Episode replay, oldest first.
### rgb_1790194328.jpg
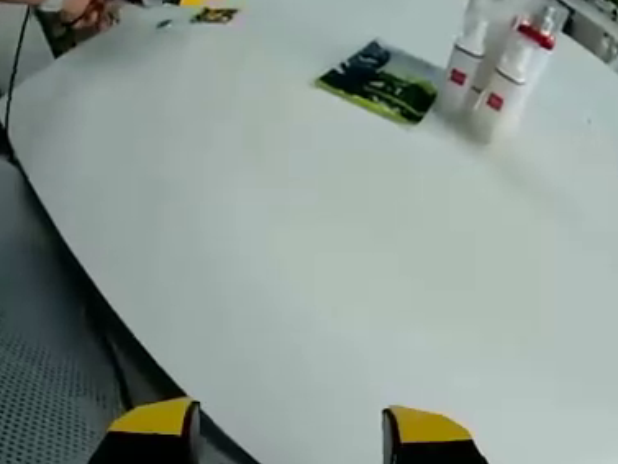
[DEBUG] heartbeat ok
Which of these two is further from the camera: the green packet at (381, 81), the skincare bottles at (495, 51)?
The green packet.
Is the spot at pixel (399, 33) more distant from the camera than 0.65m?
No.
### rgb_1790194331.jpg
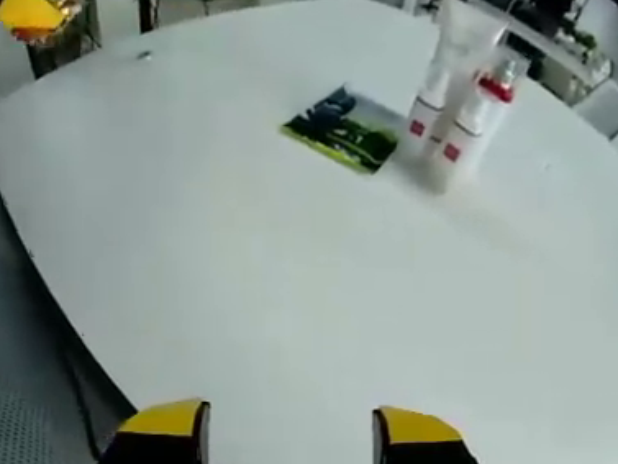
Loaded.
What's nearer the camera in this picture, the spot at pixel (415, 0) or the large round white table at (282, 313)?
The large round white table at (282, 313).
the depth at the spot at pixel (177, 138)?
0.333m.
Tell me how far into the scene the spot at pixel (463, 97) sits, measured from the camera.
0.292m.
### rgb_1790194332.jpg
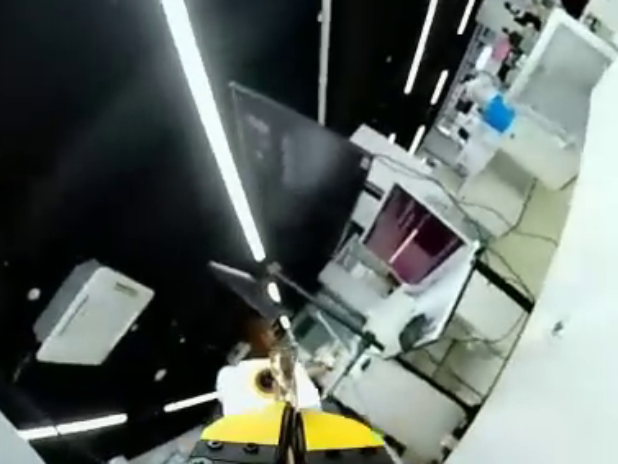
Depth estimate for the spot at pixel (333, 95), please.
3.995m.
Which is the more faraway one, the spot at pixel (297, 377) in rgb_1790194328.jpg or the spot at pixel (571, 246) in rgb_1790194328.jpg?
The spot at pixel (571, 246) in rgb_1790194328.jpg.
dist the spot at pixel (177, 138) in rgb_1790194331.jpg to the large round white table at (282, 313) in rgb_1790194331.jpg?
0.217m.
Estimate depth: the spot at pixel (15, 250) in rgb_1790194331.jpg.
0.237m.
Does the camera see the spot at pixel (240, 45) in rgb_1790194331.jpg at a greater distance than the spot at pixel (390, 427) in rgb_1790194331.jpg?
Yes.
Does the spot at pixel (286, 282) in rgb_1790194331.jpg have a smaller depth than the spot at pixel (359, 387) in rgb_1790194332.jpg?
Yes.
